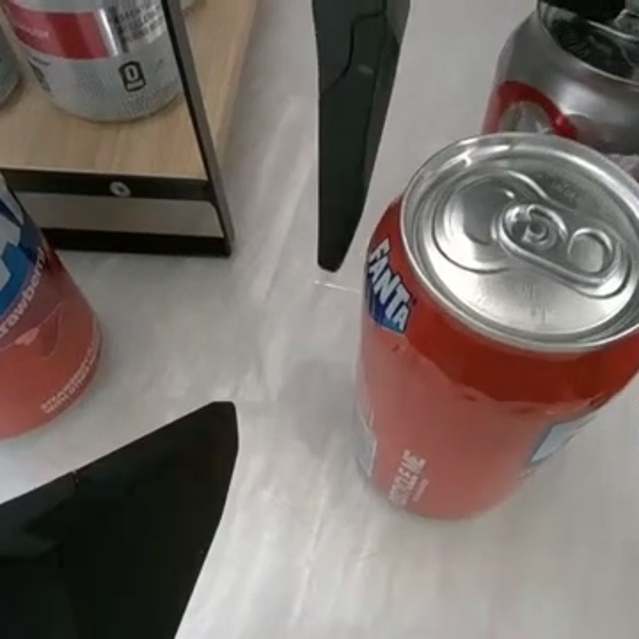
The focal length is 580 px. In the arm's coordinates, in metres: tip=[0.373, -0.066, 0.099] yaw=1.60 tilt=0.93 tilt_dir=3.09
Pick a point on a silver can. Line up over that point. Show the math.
Silver can: at (613, 86)
Going straight down, the gripper lands at: (381, 547)
Error right in the image ≈ 0.047 m
Error up in the image ≈ 0.086 m
Image right, in the arm's axes = (cos(yaw), sin(yaw)) = (cos(1.60), sin(1.60)) = (-0.029, 1.000)
Image up, in the arm's axes = (-sin(yaw), cos(yaw)) = (-1.000, -0.029)
Move = error right × image right + error up × image up = 0.047 × (-0.029, 1.000) + 0.086 × (-1.000, -0.029) = (-0.087, 0.045) m
New position = tip + move = (0.373, -0.066) + (-0.087, 0.045) = (0.286, -0.021) m
Distance to move = √((-0.087)² + 0.045²) = 0.098 m
Lined up to begin with (within 0.02 m)? 0.098 ≥ 0.02, so no
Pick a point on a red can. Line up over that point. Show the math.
Red can: at (522, 251)
Going straight down, the gripper lands at: (381, 547)
Error right in the image ≈ 0.015 m
Error up in the image ≈ 0.029 m
Image right, in the arm's axes = (cos(yaw), sin(yaw)) = (cos(1.60), sin(1.60)) = (-0.029, 1.000)
Image up, in the arm's axes = (-sin(yaw), cos(yaw)) = (-1.000, -0.029)
Move = error right × image right + error up × image up = 0.015 × (-0.029, 1.000) + 0.029 × (-1.000, -0.029) = (-0.029, 0.014) m
New position = tip + move = (0.373, -0.066) + (-0.029, 0.014) = (0.344, -0.052) m
Distance to move = √((-0.029)² + 0.014²) = 0.032 m
Lined up to begin with (within 0.02 m)? 0.032 ≥ 0.02, so no
